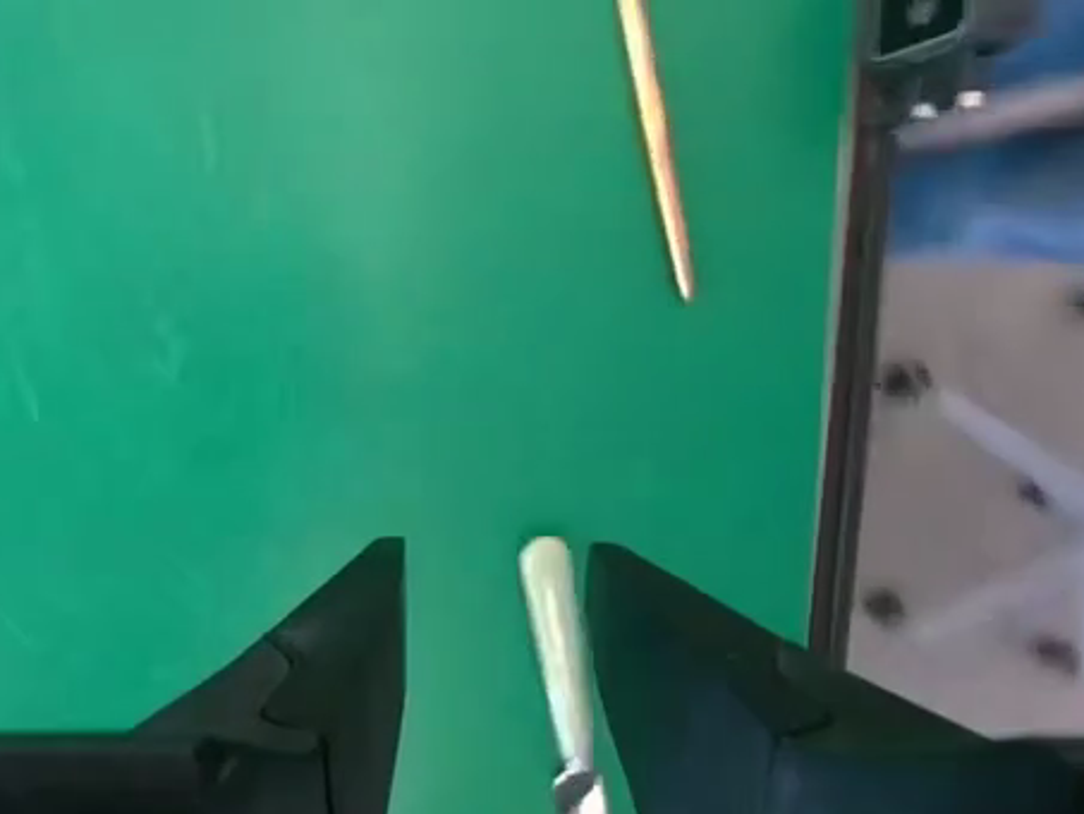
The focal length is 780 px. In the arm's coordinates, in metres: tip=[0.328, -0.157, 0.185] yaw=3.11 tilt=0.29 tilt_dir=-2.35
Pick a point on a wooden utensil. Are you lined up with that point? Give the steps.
Wooden utensil: pixel (656, 144)
Going straight down, the gripper lands at: (359, 422)
Gap right in the picture ≈ 0.111 m
Gap up in the picture ≈ 0.102 m
Picture right, in the arm's axes = (cos(yaw), sin(yaw)) = (cos(3.11), sin(3.11)) = (-1.000, 0.032)
Picture up, in the arm's axes = (-sin(yaw), cos(yaw)) = (-0.032, -1.000)
Move = gap right × picture right + gap up × picture up = 0.111 × (-1.000, 0.032) + 0.102 × (-0.032, -1.000) = (-0.114, -0.098) m
Goal = tip + move = (0.328, -0.157) + (-0.114, -0.098) = (0.214, -0.255) m
Distance to move = √((-0.114)² + (-0.098)²) = 0.150 m
Lined up (within 0.02 m)? 0.150 ≥ 0.02, so no
